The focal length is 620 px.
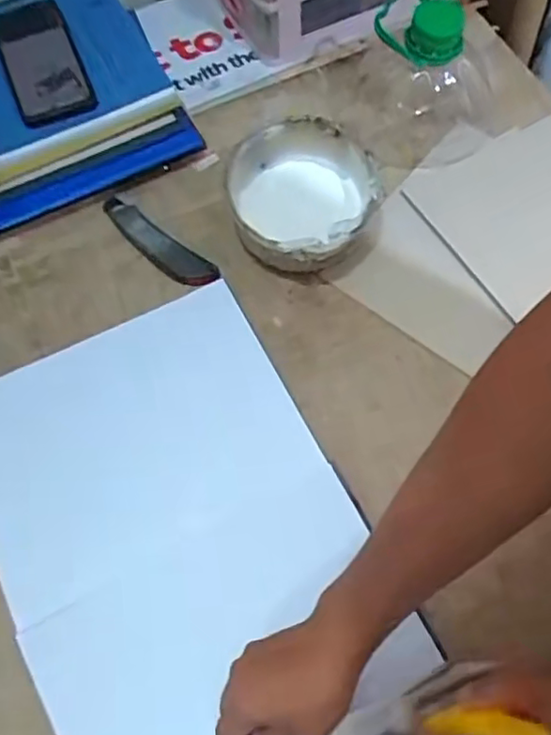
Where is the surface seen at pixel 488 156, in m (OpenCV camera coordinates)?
(0.234, -0.232, 0.676)

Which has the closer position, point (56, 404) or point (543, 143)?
point (56, 404)

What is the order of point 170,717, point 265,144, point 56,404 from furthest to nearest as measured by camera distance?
point 265,144 > point 56,404 > point 170,717

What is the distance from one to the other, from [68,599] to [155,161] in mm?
437

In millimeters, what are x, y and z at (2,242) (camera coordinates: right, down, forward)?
(-276, -126, 641)

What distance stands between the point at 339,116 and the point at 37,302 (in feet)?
1.28

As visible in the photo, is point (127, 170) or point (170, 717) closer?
point (170, 717)

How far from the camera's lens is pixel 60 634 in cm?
48.5

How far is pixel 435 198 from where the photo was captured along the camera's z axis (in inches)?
26.90

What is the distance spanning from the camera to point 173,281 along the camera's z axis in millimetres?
621

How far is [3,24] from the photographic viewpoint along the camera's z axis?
67.2 centimetres

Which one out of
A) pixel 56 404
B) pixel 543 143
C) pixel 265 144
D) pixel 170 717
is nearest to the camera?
pixel 170 717

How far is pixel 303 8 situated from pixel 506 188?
0.996ft

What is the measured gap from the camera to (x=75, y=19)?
700mm

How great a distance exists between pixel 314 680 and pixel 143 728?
0.529 feet

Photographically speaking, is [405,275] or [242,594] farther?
[405,275]

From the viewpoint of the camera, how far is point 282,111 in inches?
27.44

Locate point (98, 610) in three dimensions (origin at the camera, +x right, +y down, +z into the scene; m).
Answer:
(-0.140, 0.192, 0.495)

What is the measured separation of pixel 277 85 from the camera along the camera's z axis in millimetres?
727

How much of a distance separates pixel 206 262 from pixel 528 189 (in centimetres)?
37.9

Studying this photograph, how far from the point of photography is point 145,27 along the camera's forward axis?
741mm

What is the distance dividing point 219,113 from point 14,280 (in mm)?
293

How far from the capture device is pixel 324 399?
1.874ft
